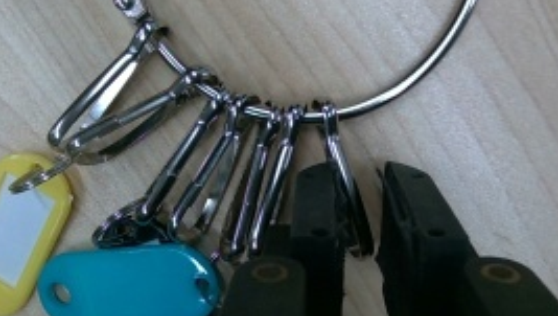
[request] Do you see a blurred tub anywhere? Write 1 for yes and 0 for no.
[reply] 0
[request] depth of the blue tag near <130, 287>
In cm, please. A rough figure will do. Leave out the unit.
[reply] 11
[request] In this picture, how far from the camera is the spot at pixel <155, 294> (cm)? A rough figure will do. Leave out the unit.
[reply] 11
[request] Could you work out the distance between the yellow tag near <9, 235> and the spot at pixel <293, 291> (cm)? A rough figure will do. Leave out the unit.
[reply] 9
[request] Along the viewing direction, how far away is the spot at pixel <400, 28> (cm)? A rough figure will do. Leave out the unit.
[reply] 10
